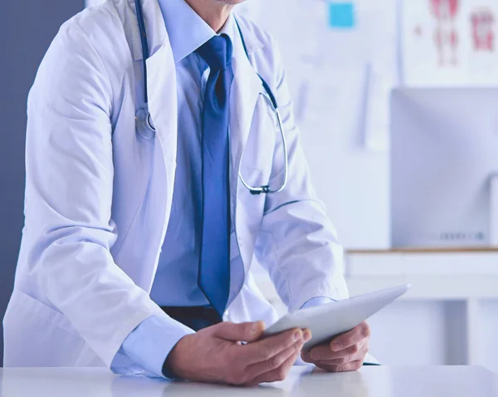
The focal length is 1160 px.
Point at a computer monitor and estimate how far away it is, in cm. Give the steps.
Position in the image: (443, 168)
Edges: (441, 246), (445, 88)
Apparent size = sqrt((445 - 441)^2 + (246 - 88)^2) = 158 px
Physical size ≈ 45.4 cm
Depth = focal length * physical size / apparent size = 1160 * 45.4 / 158 = 333.3 cm
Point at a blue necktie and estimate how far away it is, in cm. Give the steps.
Position in the image: (217, 174)
Edges: (217, 37), (219, 314)
Apparent size = sqrt((219 - 217)^2 + (314 - 37)^2) = 277 px
Physical size ≈ 50.1 cm
Depth = focal length * physical size / apparent size = 1160 * 50.1 / 277 = 209.8 cm
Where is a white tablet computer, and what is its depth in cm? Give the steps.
Position in the image: (335, 316)
Edges: (264, 335), (408, 287)
Apparent size = sqrt((408 - 264)^2 + (335 - 287)^2) = 152 px
Physical size ≈ 22.0 cm
Depth = focal length * physical size / apparent size = 1160 * 22.0 / 152 = 167.9 cm
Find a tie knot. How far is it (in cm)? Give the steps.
Position in the image: (217, 51)
Edges: (209, 66), (227, 36)
Apparent size = sqrt((227 - 209)^2 + (66 - 36)^2) = 35 px
Physical size ≈ 6.6 cm
Depth = focal length * physical size / apparent size = 1160 * 6.6 / 35 = 218.7 cm
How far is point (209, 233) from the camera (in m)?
2.076
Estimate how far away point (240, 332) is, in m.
1.672
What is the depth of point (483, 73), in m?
4.130
